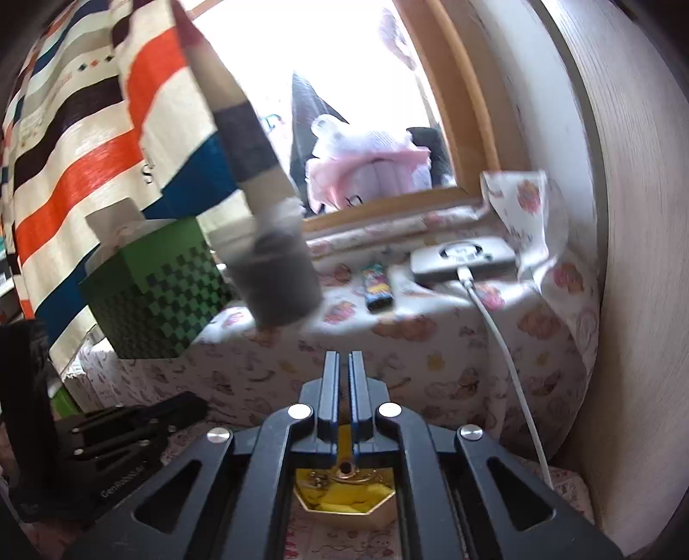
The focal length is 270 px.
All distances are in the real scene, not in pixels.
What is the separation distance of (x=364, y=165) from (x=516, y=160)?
20.1 cm

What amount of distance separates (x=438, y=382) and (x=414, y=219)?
174 mm

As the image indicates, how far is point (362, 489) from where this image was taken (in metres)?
0.18

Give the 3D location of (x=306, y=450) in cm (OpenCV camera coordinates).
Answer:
(-1.0, 4.5, 6.5)

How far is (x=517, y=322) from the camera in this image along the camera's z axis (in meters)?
0.17

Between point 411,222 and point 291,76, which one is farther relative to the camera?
point 291,76

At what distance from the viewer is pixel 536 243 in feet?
0.61

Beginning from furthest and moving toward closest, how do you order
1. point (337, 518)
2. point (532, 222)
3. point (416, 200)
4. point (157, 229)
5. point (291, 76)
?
point (291, 76)
point (416, 200)
point (157, 229)
point (532, 222)
point (337, 518)

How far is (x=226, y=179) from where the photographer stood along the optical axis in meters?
0.23

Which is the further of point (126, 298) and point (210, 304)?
point (210, 304)

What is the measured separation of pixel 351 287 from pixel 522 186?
0.20 metres

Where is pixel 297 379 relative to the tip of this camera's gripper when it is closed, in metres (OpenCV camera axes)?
(-0.046, 0.050, 0.118)

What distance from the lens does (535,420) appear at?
0.22 metres

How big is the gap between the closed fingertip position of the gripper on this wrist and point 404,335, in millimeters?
82

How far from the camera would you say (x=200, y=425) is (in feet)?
1.07

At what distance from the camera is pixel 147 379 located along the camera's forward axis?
0.33 m

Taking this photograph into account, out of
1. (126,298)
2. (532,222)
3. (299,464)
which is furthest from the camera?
(126,298)

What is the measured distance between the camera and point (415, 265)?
0.775 ft

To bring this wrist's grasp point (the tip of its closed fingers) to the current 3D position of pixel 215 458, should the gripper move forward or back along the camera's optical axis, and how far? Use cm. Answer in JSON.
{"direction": "back", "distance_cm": 7.3}

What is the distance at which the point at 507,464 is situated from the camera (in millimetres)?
49

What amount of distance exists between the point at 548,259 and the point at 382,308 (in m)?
0.15

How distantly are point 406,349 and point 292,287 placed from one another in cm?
11.3

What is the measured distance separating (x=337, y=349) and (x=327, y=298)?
6.7 centimetres

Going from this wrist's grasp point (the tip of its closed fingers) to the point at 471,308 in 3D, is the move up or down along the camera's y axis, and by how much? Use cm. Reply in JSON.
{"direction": "up", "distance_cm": 2.4}

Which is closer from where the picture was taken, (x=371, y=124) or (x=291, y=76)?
(x=371, y=124)

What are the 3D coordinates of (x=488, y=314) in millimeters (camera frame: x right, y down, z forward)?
(99, 16, 159)

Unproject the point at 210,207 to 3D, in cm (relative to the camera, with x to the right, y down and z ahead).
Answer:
(-15.5, -9.8, 27.1)
